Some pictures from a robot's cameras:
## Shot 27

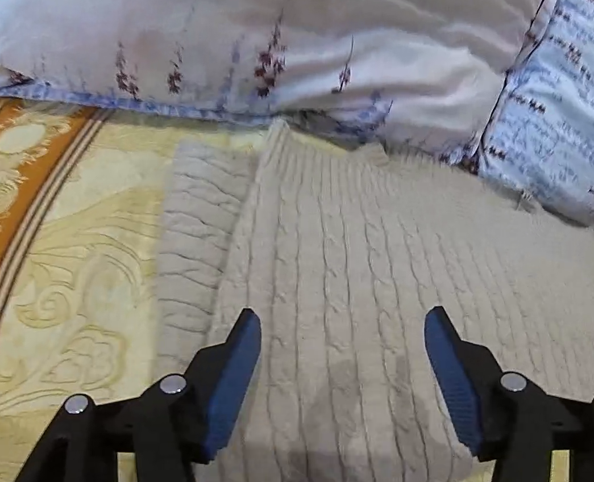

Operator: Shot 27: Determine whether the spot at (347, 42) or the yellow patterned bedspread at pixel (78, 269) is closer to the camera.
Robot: The yellow patterned bedspread at pixel (78, 269)
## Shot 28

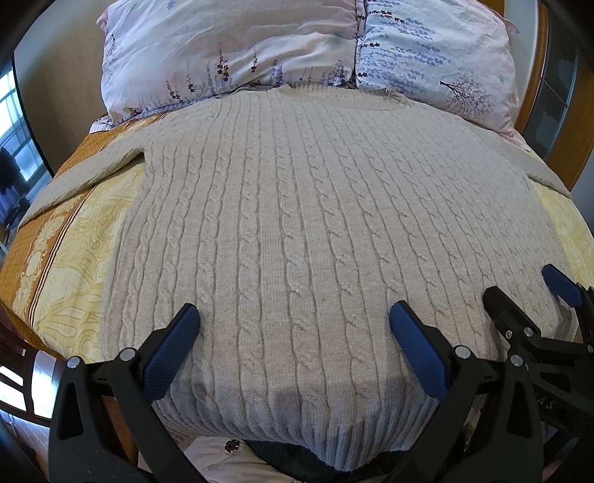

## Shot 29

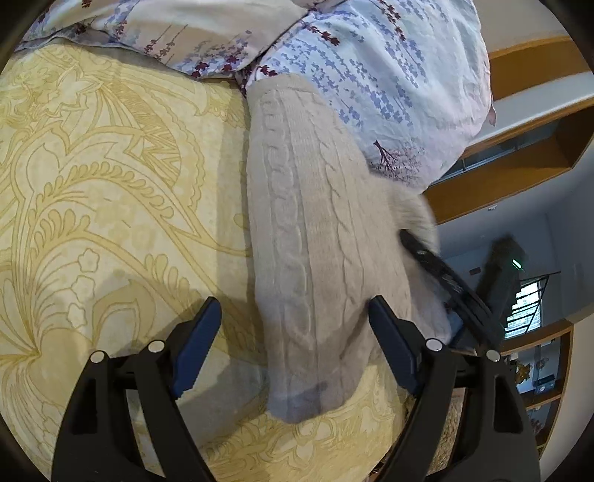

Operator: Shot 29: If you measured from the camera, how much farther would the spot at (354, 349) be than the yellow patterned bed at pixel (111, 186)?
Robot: 2.7 centimeters
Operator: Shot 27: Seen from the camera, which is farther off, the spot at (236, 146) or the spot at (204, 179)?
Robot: The spot at (236, 146)
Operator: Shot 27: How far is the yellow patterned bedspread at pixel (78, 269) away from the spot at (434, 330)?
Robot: 16.5 centimeters
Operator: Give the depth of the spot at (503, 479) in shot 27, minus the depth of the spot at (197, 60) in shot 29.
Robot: -8.7 centimeters
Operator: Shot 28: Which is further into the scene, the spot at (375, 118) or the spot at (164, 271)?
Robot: The spot at (375, 118)
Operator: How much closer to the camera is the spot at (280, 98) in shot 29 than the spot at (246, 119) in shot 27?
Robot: 10.6 centimeters
